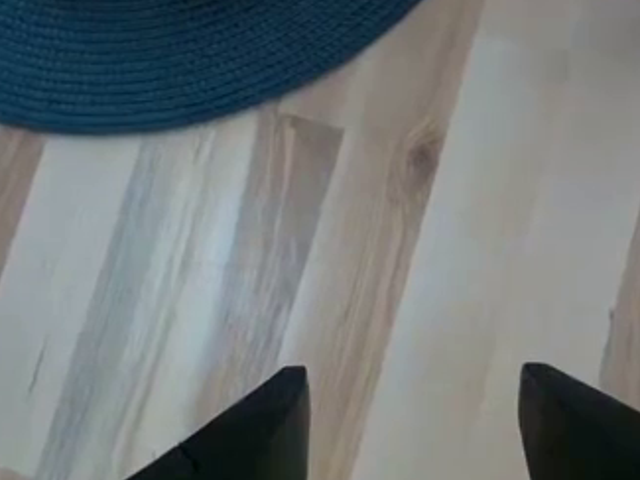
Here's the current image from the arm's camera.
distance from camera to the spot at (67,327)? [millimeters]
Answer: 286
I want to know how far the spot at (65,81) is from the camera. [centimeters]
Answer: 30.4
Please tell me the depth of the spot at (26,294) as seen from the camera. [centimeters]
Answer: 29.1
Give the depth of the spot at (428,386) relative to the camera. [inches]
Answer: 10.4
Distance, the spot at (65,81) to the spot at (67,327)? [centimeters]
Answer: 11.3
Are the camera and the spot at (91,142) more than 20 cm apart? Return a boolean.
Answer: True
